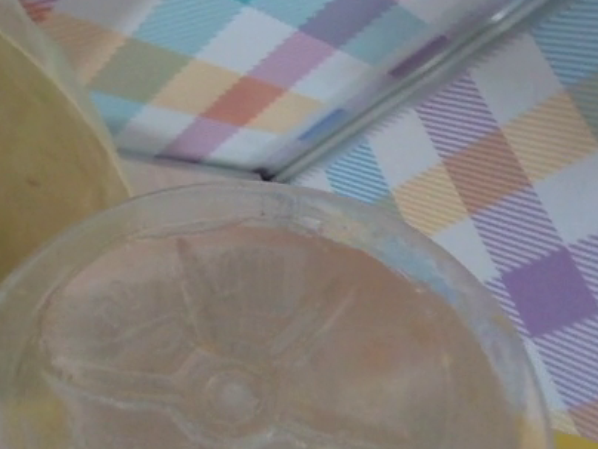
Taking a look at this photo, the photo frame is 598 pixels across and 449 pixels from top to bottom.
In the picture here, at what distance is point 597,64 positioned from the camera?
2.428 feet

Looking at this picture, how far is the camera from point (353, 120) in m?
0.899

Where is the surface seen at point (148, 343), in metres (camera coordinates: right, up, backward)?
(-0.020, -0.015, -0.075)

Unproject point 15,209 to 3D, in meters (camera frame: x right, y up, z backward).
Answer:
(-0.152, 0.008, -0.298)

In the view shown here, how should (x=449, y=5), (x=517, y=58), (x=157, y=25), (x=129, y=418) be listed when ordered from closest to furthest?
(x=129, y=418)
(x=157, y=25)
(x=449, y=5)
(x=517, y=58)

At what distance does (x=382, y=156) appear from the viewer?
2.959ft

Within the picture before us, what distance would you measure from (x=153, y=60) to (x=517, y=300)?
0.543m

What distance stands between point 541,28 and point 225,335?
817 millimetres

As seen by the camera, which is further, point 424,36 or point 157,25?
point 424,36

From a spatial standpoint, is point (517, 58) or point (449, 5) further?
point (517, 58)

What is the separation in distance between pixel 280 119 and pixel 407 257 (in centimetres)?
77.6

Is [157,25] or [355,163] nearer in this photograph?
[157,25]

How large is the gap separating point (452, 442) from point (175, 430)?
0.105 feet

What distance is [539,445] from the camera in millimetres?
69

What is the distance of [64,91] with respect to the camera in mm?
263

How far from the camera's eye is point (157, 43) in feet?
1.920

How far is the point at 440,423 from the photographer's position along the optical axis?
0.071m

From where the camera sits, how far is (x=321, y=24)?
0.668 meters

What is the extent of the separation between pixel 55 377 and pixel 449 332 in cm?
5.0

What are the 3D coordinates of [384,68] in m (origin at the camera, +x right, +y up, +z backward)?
(0.117, 0.217, -0.824)

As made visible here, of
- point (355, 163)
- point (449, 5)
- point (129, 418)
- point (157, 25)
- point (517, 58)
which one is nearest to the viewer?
point (129, 418)

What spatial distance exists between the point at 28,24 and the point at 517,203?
2.209 ft

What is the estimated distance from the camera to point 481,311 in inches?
3.12
